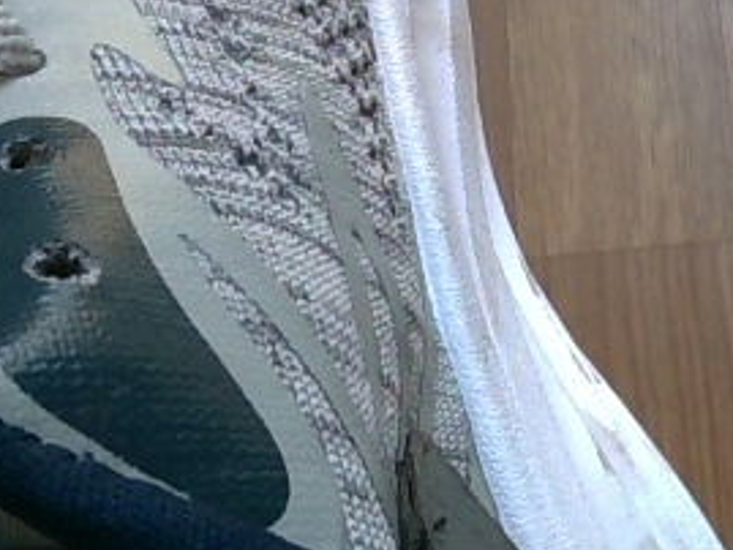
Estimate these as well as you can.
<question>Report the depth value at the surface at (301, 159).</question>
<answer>10.0 cm.</answer>
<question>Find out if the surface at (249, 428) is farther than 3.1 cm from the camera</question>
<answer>Yep.</answer>
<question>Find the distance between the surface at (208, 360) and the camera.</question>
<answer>7.4 cm.</answer>
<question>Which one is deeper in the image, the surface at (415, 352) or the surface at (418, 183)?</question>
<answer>The surface at (418, 183).</answer>
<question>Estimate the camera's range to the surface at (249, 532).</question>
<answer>6.9 cm.</answer>
